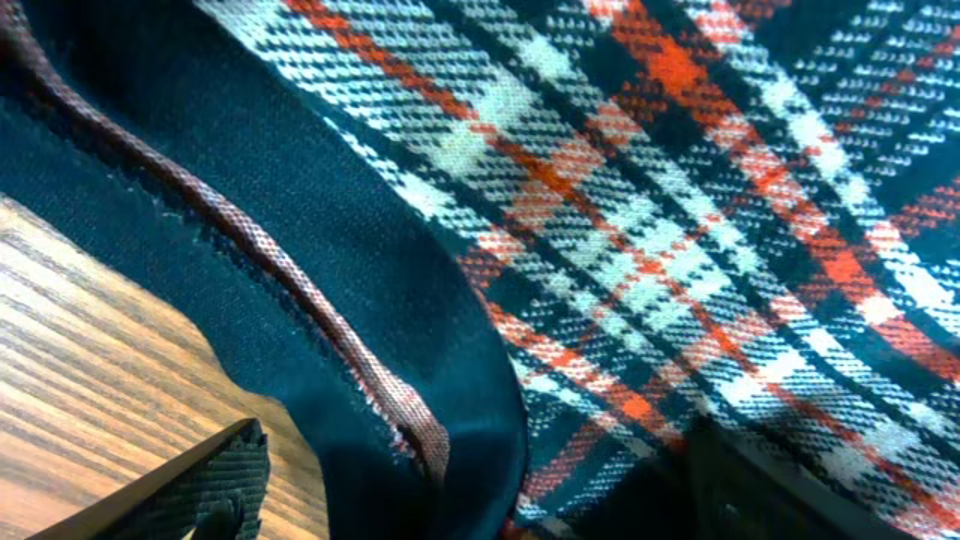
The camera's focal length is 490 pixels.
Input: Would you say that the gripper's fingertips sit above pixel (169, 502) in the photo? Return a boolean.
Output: True
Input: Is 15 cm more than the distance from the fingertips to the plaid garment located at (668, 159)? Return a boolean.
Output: True
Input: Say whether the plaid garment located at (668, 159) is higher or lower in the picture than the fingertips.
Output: Higher
